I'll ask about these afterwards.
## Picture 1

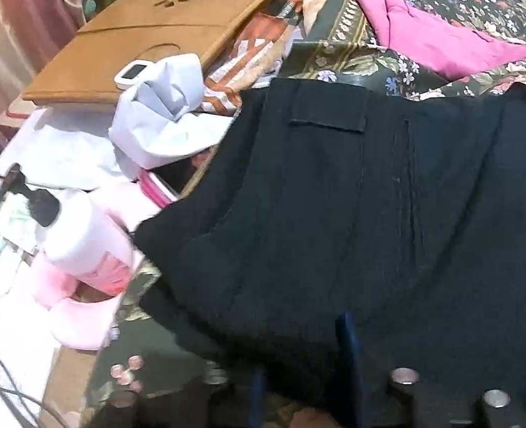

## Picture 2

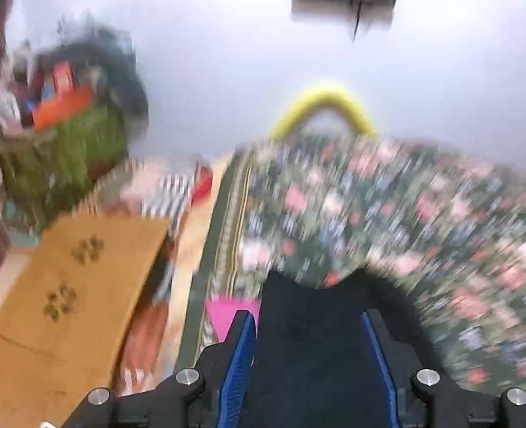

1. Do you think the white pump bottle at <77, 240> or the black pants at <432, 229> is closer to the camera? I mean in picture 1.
the black pants
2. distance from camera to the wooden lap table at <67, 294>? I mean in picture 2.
approximately 47.4 centimeters
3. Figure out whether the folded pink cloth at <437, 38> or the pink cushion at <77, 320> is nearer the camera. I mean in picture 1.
the pink cushion
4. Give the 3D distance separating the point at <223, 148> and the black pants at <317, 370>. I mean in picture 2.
approximately 133.0 centimeters
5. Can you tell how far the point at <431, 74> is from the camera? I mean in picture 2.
approximately 113.6 centimeters
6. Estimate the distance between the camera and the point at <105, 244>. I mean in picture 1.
approximately 25.4 centimeters
